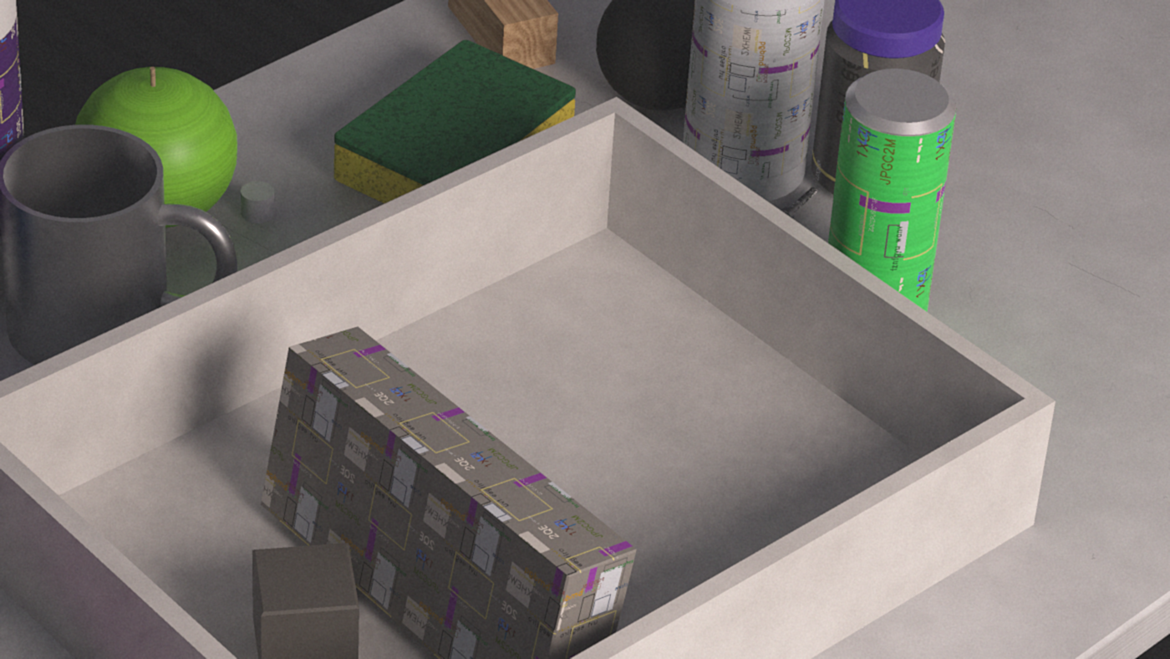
[request] Which is the far one, the box seen at (437, 511) or the bolt seen at (799, 202)?
[reply] the bolt
[request] How much distance separates the camera from the can seen at (893, 177)? No need to be exact.
[reply] 1.7 m
[request] 4 m — is the sponge seen at (447, 121) closer than that to the camera?
[reply] yes
